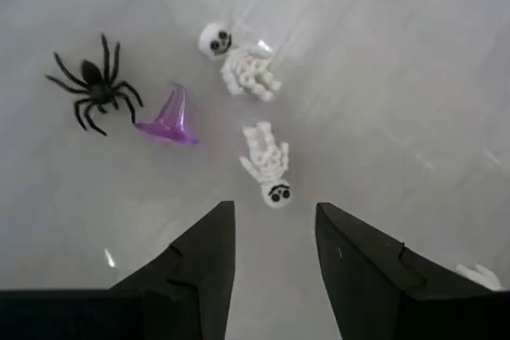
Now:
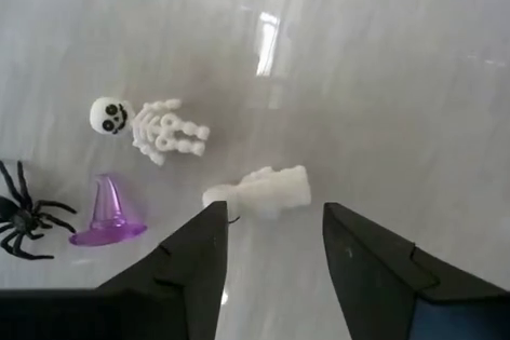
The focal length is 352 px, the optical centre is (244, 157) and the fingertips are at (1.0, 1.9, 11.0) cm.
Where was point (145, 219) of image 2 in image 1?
[198, 135]
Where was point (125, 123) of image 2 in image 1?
[227, 50]
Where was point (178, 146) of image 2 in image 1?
[256, 87]
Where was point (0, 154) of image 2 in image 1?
[108, 31]
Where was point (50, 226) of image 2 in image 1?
[118, 107]
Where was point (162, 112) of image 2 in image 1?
[255, 56]
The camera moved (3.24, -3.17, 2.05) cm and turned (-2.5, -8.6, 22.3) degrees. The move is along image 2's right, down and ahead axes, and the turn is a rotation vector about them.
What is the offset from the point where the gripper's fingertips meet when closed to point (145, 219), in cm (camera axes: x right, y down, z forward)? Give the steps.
Same point in image 1: (198, 135)
Lens distortion: small
Without the rotation = (198, 135) rotated by (2.5, 8.6, -22.3) degrees = (242, 129)
Disparity in x = 242 − 145 = 97 px
Pixels from centre = 242 − 244 = -2 px
Depth = (focal length × move right − pixels from centre × move ahead) ÷ disparity = (352 × 3.24 − (-2) × 2.05) ÷ 97 = (1140.48 − (-4.1)) ÷ 97 = 1144.58 ÷ 97 = 11.8 cm
Right of the camera = (x − centre x) × depth ÷ focal length = (145 − 244) × 11.8 ÷ 352 = -3.3 cm
Down from the camera = (y − centre y) × depth ÷ focal length = (219 − 157) × 11.8 ÷ 352 = 2.1 cm
From the fingertips = (right, down, depth) − fingertips = (-3.3, 2.1, 11.8) − (1.0, 1.9, 11.0) = (-4.3, 0.2, 0.8) cm
Between the fingers? maybe
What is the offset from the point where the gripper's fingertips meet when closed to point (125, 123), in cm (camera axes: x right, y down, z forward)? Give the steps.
Same point in image 1: (227, 50)
Lens distortion: small
Without the rotation = (227, 50) rotated by (2.5, 8.6, -22.3) degrees = (236, 38)
Disparity in x = 236 − 125 = 111 px
Pixels from centre = 236 − 244 = -8 px
Depth = (focal length × move right − pixels from centre × move ahead) ÷ disparity = (352 × 3.24 − (-8) × 2.05) ÷ 111 = (1140.48 − (-16.4)) ÷ 111 = 1156.88 ÷ 111 = 10.4 cm
Right of the camera = (x − centre x) × depth ÷ focal length = (125 − 244) × 10.4 ÷ 352 = -3.5 cm
Down from the camera = (y − centre y) × depth ÷ focal length = (123 − 157) × 10.4 ÷ 352 = -1.0 cm
From the fingertips = (right, down, depth) − fingertips = (-3.5, -1.0, 10.4) − (1.0, 1.9, 11.0) = (-4.5, -2.9, -0.6) cm
Between the fingers? no
